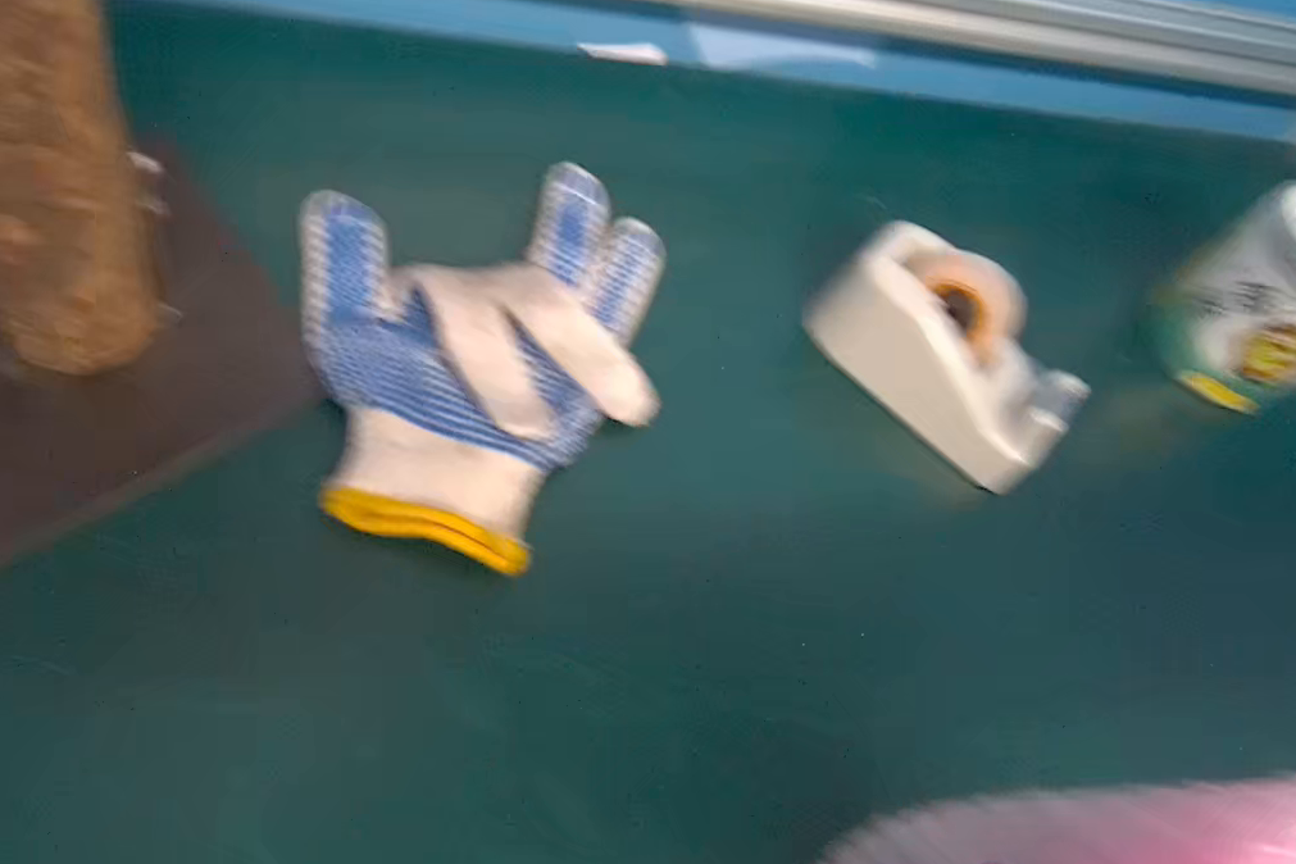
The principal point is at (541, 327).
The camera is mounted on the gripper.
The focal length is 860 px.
<question>Estimate the offset from the camera to the yellow cuff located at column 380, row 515 in metres, expressed along x right, y down, z forward.</question>
<answer>(-0.055, 0.050, 0.301)</answer>
<question>Relative to the camera, where is the white tape dispenser? Axes are x right, y down, z forward; units are metres.</question>
<answer>(0.166, -0.018, 0.373)</answer>
